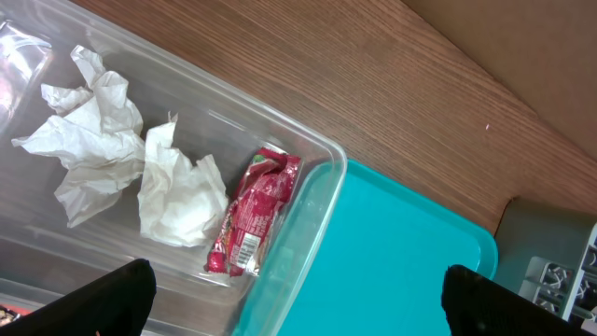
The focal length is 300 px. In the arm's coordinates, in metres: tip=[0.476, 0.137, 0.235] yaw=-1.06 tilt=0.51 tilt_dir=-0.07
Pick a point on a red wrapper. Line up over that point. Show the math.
Red wrapper: pixel (254, 214)
Going straight down, the gripper lands at: (235, 196)
Error right in the image ≈ 0.018 m
Error up in the image ≈ -0.019 m
Image right, in the arm's axes = (cos(yaw), sin(yaw)) = (cos(-1.06), sin(-1.06)) = (0.489, -0.872)
Image up, in the arm's axes = (-sin(yaw), cos(yaw)) = (0.872, 0.489)
Move = error right × image right + error up × image up = 0.018 × (0.489, -0.872) + (-0.019) × (0.872, 0.489) = (-0.008, -0.025) m
New position = tip + move = (0.476, 0.137) + (-0.008, -0.025) = (0.468, 0.112) m
Length of the move = √((-0.008)² + (-0.025)²) = 0.026 m
Lined up to begin with (within 0.02 m)? 0.026 ≥ 0.02, so no
